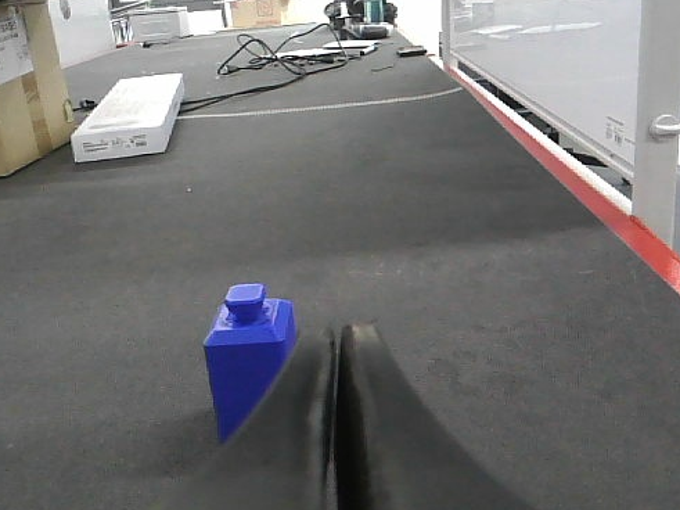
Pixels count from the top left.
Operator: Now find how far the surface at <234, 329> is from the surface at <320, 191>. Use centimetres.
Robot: 47.7cm.
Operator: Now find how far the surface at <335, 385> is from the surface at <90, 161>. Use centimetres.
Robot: 107.7cm.
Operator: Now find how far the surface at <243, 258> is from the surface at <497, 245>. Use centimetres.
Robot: 24.4cm.
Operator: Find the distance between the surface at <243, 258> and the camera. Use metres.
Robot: 0.672m.
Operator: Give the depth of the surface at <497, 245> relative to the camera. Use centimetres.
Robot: 64.4cm.
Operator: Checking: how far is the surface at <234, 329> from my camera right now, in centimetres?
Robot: 38.8cm.
